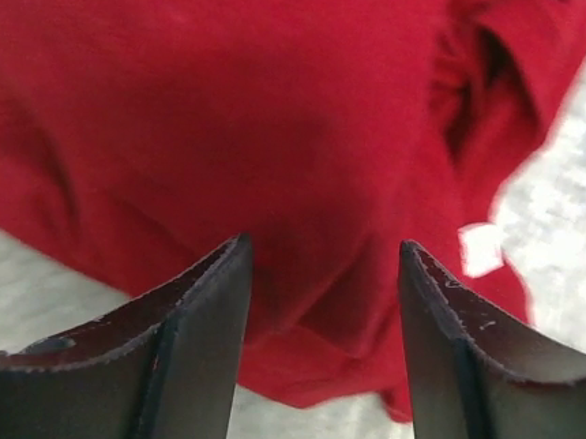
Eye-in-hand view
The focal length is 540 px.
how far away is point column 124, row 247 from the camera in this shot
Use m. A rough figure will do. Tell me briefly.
It's about 0.17 meters away.
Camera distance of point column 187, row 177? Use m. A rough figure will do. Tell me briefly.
Around 0.15 meters.
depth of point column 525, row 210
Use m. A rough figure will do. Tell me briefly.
0.31 meters from the camera.
